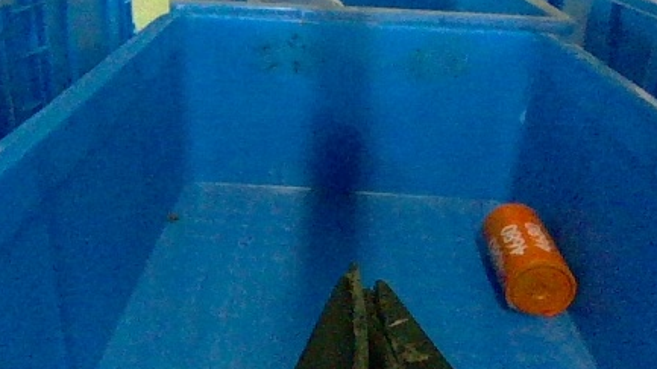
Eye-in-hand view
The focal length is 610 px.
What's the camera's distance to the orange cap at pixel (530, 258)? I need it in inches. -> 16.0
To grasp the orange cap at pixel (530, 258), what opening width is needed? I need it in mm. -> 46
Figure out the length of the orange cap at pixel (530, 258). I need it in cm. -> 8.9
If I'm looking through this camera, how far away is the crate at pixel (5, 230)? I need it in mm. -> 236
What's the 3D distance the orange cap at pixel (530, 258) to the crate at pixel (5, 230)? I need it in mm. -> 325
